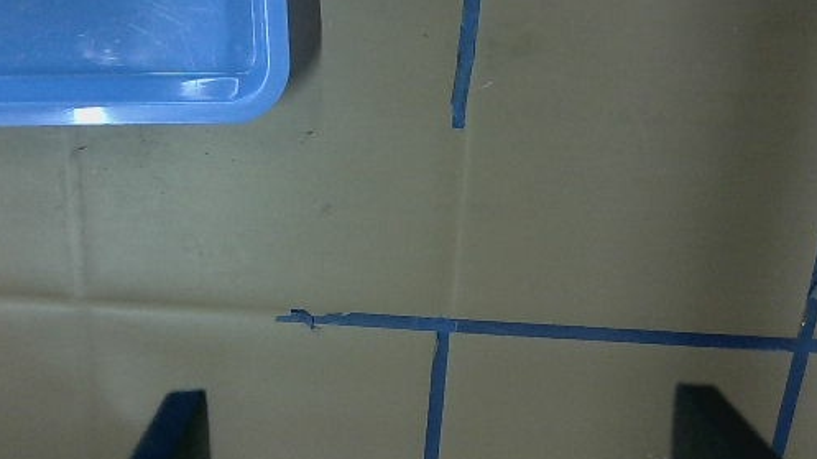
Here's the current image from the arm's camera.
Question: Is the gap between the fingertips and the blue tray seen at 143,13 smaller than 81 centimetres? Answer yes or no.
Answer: Yes.

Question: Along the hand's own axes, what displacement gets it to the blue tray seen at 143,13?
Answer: Left by 15.6 centimetres, up by 9.3 centimetres and forward by 31.5 centimetres.

